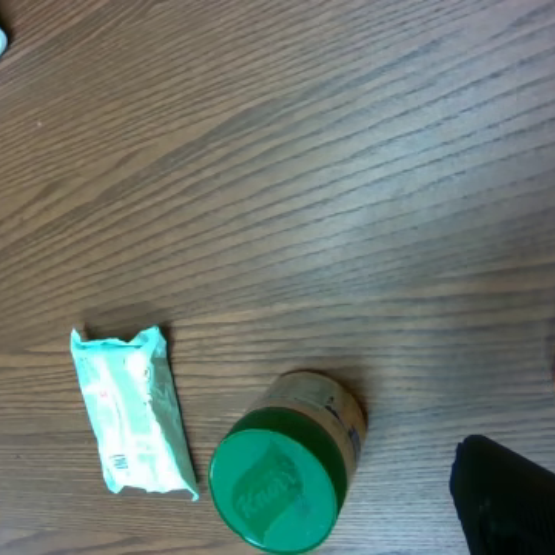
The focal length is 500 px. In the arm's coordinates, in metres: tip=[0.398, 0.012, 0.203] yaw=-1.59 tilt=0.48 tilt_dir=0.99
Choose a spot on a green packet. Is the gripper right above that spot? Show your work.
Green packet: pixel (122, 369)
Where the gripper would land: (367, 277)
Error right in the image ≈ -0.150 m
Error up in the image ≈ -0.070 m
Image right, in the arm's axes = (cos(yaw), sin(yaw)) = (cos(-1.59), sin(-1.59)) = (-0.019, -1.000)
Image up, in the arm's axes = (-sin(yaw), cos(yaw)) = (1.000, -0.019)
Move = error right × image right + error up × image up = -0.150 × (-0.019, -1.000) + (-0.070) × (1.000, -0.019) = (-0.067, 0.151) m
New position = tip + move = (0.398, 0.012) + (-0.067, 0.151) = (0.331, 0.163) m
Distance to move = √((-0.067)² + 0.151²) = 0.165 m
Lined up (within 0.02 m)? 0.165 ≥ 0.02, so no
